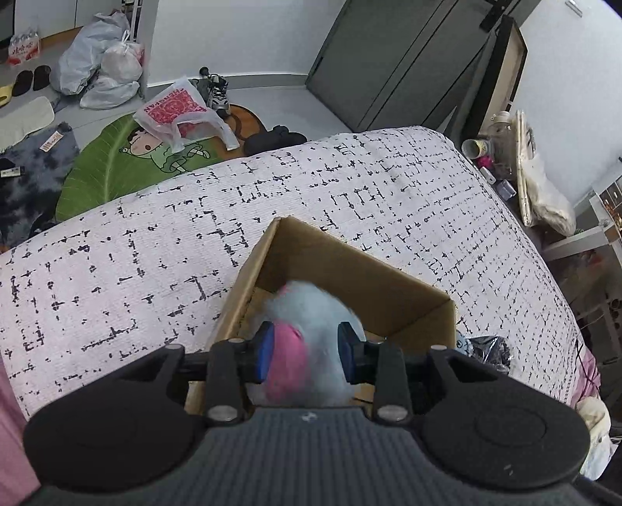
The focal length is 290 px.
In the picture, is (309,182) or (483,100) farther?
(483,100)

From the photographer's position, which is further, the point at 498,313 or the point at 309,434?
the point at 498,313

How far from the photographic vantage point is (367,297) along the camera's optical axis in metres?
0.225

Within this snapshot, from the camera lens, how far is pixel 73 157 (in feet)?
2.230

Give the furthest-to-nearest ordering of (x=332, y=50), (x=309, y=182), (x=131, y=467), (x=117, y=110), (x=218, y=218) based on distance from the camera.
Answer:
(x=332, y=50), (x=117, y=110), (x=309, y=182), (x=218, y=218), (x=131, y=467)

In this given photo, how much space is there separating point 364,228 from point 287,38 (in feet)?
4.121

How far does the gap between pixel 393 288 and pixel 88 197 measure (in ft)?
2.805

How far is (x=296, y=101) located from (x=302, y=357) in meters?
1.449

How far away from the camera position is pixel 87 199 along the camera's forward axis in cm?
64.5

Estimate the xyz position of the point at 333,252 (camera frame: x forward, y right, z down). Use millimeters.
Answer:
(202, 18, -5)

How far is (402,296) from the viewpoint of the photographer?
0.701 ft

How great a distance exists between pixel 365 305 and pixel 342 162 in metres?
0.227

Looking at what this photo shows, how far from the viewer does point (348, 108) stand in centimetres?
132.2

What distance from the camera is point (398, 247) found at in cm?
35.3

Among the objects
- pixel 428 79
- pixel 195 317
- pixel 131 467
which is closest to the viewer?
pixel 131 467

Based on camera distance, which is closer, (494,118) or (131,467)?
(131,467)

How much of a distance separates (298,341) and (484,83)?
83.5 centimetres

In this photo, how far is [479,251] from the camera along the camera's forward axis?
427mm

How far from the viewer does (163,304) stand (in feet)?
0.699

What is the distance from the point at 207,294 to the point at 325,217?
16.3 cm

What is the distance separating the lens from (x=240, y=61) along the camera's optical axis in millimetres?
1064

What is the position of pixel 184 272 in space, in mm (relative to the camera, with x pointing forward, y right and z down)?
(233, -106, 10)

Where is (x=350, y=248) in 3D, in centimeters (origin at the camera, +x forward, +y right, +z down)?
(19.7, 2.9, -0.8)
